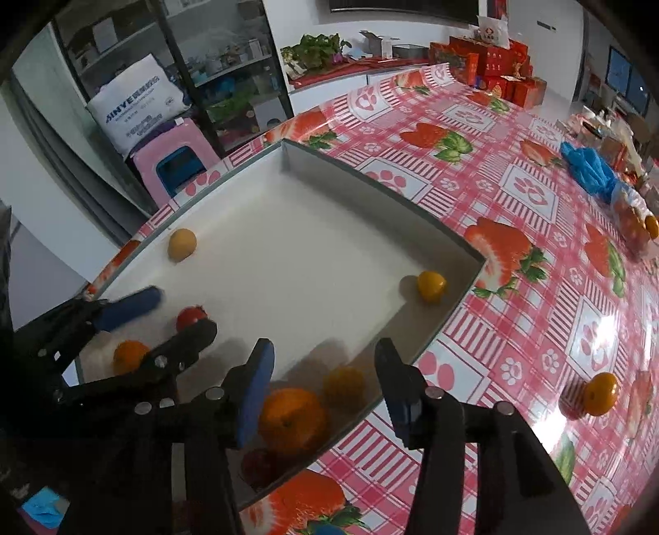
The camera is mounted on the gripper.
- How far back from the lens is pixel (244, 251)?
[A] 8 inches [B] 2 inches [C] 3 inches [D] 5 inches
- A
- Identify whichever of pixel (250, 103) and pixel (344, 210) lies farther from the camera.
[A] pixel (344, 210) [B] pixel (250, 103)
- B
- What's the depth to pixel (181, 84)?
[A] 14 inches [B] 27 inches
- B
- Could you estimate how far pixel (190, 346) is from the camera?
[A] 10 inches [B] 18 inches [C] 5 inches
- C
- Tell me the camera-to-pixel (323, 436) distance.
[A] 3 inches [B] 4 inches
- B
